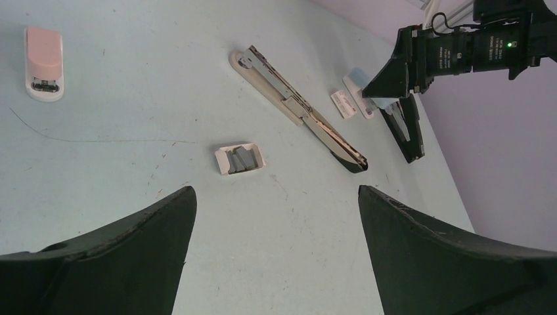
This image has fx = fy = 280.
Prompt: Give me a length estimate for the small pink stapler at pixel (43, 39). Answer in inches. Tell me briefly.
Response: 2.5 inches.

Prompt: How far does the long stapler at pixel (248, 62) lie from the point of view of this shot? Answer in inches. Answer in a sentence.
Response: The camera is 16.5 inches from the long stapler at pixel (248, 62).

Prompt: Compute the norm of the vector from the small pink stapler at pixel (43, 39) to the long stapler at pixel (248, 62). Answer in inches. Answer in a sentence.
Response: It comes to 9.4 inches.

